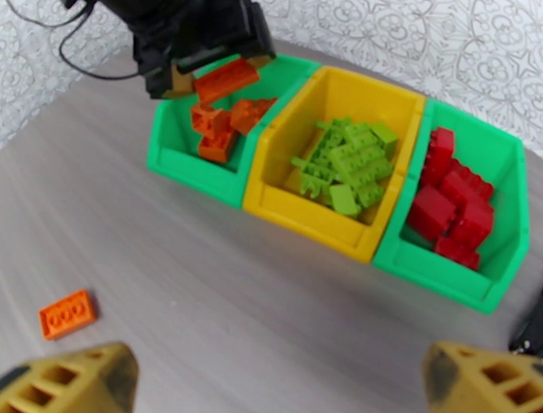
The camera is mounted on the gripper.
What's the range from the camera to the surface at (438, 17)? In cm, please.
I'd estimate 36.2cm.
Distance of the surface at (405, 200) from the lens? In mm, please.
I'd estimate 236mm.
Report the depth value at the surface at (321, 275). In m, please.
Depth: 0.287m.
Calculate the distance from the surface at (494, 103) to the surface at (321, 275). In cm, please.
Just about 37.6cm.
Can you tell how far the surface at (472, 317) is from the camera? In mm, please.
About 249mm from the camera.
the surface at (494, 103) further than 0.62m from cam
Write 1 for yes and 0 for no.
0
